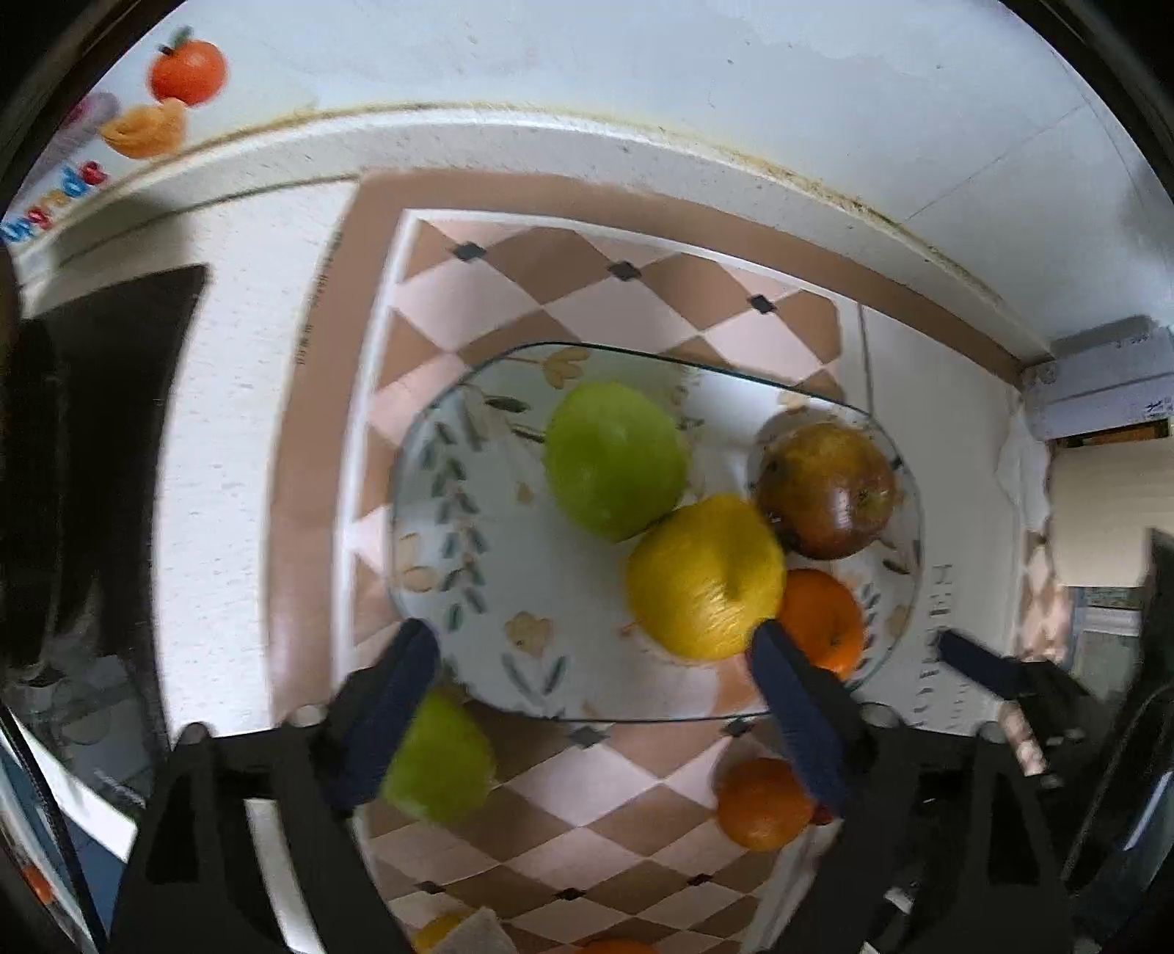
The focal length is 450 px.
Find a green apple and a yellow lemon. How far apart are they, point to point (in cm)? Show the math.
Green apple: at (613, 458), depth ~ 15.4 cm
Yellow lemon: at (705, 576), depth ~ 14.7 cm
Difference in the image plane ~ 5.1 cm
Depth difference = 15.4 - 14.7 = 0.7 cm
Total distance = sqrt(difference in the image plane**2 + depth difference**2) = sqrt(5.1**2 + 0.7**2) = 5.1 cm
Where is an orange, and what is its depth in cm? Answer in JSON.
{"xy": [823, 621], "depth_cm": 16.5}
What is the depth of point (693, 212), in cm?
22.7
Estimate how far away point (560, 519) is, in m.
0.20
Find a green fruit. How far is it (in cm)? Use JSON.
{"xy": [431, 763], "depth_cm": 14.4}
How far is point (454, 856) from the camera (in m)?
0.18
